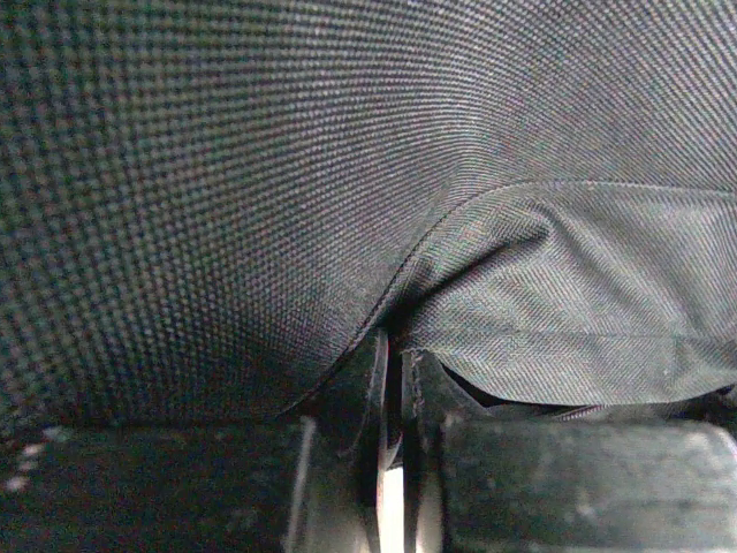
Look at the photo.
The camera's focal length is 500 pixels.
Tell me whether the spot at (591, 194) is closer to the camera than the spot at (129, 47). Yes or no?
No.
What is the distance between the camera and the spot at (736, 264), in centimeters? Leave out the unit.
14.3
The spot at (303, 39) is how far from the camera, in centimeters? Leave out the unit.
8.0
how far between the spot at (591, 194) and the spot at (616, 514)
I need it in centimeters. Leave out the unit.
12.2
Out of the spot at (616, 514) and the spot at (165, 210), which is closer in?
spot at (616, 514)
